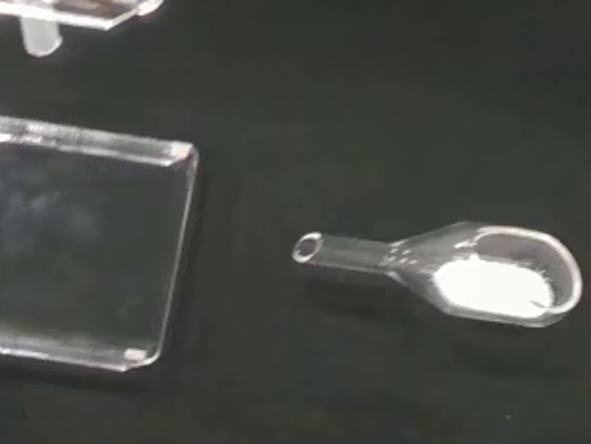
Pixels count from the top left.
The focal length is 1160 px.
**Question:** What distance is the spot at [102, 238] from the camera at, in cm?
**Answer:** 44.2

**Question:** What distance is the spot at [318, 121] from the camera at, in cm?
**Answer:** 48.0

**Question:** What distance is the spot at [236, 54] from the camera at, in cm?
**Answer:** 49.4

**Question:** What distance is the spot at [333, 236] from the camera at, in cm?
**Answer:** 44.6

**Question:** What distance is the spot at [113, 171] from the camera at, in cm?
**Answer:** 45.7

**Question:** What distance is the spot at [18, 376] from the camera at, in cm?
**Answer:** 41.2

